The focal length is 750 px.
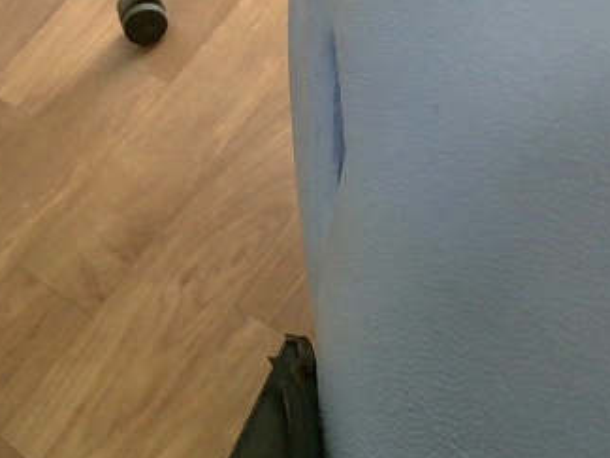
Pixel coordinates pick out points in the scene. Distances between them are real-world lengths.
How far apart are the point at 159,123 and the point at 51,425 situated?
0.302 metres

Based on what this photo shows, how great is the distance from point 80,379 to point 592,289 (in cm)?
60.2

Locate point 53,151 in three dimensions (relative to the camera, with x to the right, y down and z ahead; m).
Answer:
(-0.258, -0.079, 0.753)

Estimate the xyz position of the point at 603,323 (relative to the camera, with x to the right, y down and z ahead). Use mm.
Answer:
(25, 8, 64)

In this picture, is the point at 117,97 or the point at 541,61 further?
the point at 117,97

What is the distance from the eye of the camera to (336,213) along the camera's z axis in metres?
0.079

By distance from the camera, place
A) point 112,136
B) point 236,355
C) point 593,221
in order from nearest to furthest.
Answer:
1. point 593,221
2. point 236,355
3. point 112,136

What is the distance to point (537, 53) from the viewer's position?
0.068 meters

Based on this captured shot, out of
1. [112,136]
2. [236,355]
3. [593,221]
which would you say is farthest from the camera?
[112,136]

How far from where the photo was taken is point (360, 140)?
0.077 metres

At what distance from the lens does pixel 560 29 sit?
0.068 m

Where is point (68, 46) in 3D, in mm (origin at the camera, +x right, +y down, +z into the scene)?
(-268, -208, 831)

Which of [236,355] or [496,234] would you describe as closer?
[496,234]

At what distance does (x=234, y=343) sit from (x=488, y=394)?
0.541 meters

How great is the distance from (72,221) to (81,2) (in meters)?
0.310

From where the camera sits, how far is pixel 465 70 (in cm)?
7.1

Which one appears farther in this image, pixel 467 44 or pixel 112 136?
pixel 112 136

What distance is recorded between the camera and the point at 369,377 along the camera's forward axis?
0.235 feet

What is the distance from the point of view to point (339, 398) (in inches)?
2.87

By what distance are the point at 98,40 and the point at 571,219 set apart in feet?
2.706

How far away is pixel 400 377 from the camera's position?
70mm

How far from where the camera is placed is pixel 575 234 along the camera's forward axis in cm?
6.5

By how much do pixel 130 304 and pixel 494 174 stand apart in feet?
1.964
